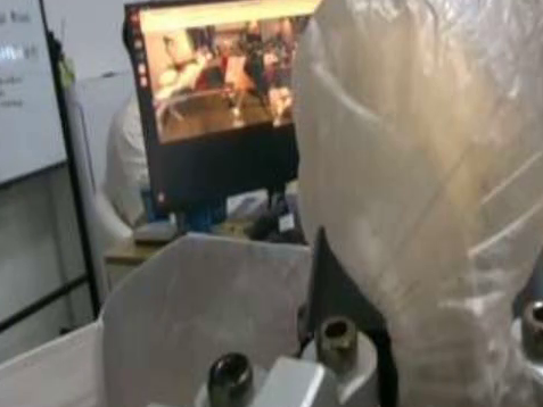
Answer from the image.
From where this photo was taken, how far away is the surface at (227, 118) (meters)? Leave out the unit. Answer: 1.4
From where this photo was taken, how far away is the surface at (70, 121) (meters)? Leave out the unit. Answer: 2.9
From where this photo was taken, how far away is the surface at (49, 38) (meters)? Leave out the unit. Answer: 2.7
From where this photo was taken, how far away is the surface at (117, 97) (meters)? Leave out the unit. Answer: 3.0
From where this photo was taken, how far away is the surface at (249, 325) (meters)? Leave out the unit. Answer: 0.4
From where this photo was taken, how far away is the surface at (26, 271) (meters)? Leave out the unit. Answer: 2.9
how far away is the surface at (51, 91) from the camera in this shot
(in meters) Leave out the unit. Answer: 2.7
